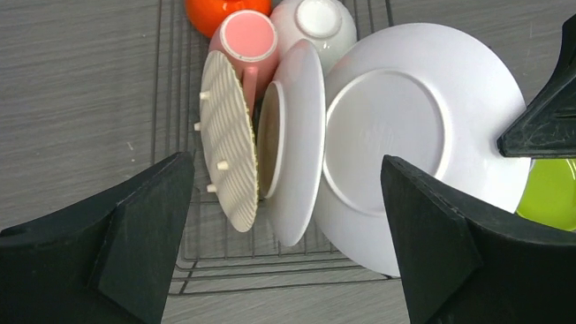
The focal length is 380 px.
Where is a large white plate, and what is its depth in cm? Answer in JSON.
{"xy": [291, 123], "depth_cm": 29.4}
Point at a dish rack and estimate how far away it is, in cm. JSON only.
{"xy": [231, 261], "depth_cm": 44.0}
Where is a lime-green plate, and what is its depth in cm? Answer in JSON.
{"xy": [558, 199], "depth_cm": 53.0}
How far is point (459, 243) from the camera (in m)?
0.081
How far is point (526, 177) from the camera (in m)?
0.243
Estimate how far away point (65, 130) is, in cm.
44.5
